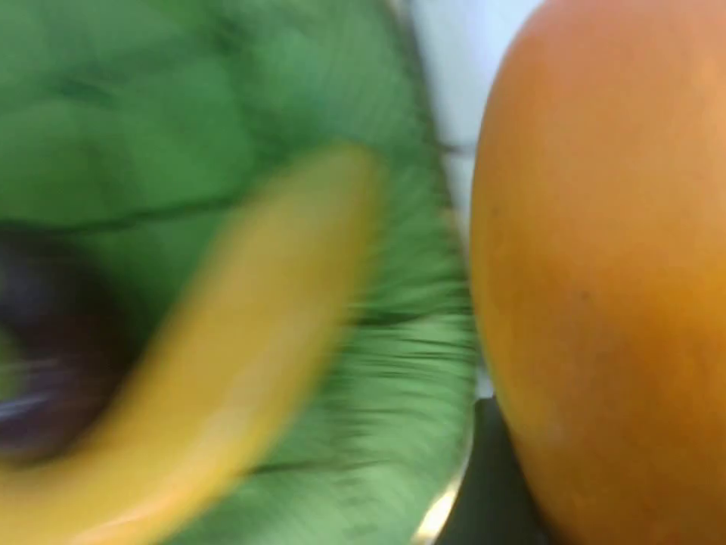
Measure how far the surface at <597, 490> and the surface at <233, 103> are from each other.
approx. 14.2cm
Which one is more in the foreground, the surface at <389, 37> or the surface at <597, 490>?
the surface at <597, 490>
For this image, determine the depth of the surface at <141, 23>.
approx. 18.0cm
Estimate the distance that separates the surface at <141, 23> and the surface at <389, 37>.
approx. 6.4cm
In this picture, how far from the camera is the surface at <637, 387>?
approx. 6.3cm
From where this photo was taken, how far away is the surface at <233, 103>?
approx. 17.9cm
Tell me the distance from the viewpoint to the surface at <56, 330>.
approx. 18.0cm
